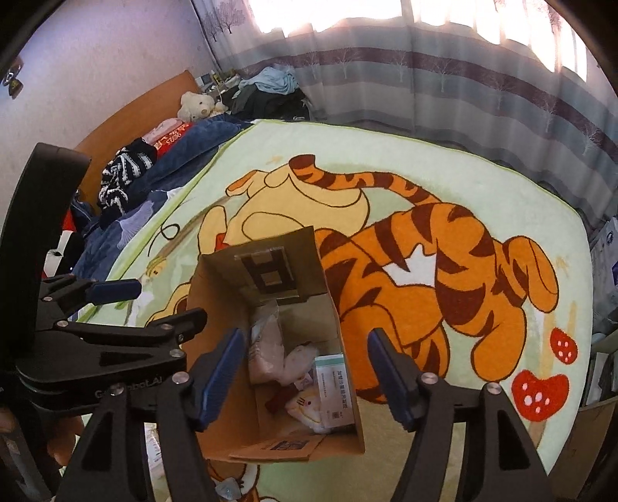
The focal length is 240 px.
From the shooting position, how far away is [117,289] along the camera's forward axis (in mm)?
153

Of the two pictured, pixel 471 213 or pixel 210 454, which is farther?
pixel 471 213

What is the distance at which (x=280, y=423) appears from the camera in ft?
0.919

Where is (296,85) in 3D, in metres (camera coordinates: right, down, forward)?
(-0.045, -0.986, 1.015)

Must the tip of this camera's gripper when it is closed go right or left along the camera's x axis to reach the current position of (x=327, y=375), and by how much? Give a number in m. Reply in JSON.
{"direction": "right", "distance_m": 0.026}

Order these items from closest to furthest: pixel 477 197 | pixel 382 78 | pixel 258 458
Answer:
pixel 258 458 < pixel 477 197 < pixel 382 78

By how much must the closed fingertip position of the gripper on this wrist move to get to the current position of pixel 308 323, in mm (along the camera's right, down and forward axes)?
(5, 52, 235)

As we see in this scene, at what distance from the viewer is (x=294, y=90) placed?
3.375 feet

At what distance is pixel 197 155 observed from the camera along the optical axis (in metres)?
0.876

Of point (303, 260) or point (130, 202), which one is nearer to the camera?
point (303, 260)

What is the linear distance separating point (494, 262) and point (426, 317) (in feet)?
0.635

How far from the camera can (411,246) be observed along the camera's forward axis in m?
0.400

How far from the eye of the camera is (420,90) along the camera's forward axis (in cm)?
70.1

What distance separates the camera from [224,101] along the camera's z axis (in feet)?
3.774

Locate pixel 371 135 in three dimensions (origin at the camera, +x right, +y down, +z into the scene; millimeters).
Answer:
(214, -419, 654)

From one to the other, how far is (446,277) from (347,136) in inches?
21.93

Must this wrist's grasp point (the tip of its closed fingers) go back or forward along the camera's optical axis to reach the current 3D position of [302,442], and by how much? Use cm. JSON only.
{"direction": "forward", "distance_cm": 6.7}

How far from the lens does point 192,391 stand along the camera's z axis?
75mm

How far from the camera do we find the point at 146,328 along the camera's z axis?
10.1cm

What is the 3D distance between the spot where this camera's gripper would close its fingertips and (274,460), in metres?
0.112

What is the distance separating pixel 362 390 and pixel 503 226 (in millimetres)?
444

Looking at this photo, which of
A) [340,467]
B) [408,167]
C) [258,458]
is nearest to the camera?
[258,458]

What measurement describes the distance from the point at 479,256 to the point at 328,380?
0.355 metres

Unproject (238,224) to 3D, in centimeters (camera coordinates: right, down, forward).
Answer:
(-15.4, -10.0, 53.7)

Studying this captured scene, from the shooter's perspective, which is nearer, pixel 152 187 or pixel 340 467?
pixel 340 467

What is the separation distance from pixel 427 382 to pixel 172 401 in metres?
0.098

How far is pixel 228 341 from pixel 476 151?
1.150m
